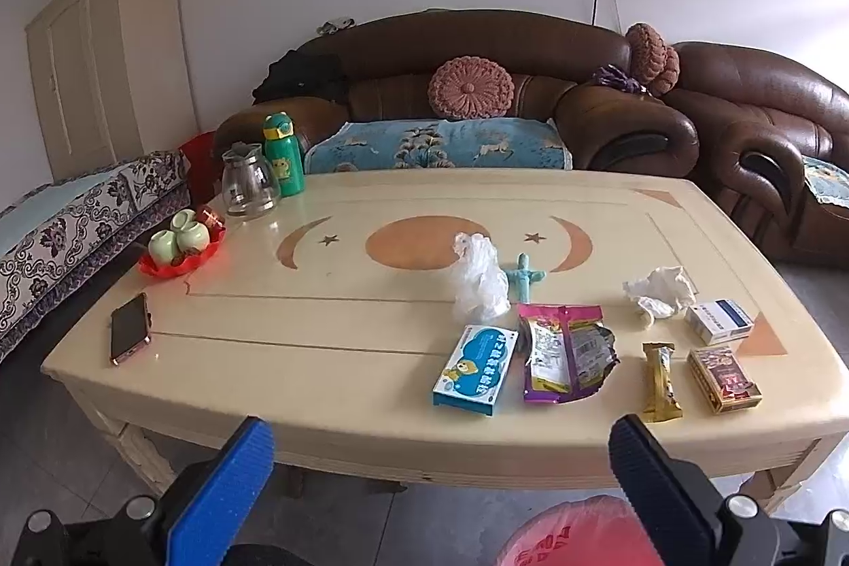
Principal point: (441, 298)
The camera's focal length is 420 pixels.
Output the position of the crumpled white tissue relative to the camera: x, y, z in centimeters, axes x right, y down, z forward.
[29.6, -1.6, 50.8]
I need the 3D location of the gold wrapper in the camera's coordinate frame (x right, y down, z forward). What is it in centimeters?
[22.6, 8.5, 38.2]
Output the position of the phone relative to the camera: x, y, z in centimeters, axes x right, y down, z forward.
[-49.3, 4.3, 53.0]
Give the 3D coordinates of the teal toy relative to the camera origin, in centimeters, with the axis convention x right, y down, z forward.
[11.7, -3.2, 57.6]
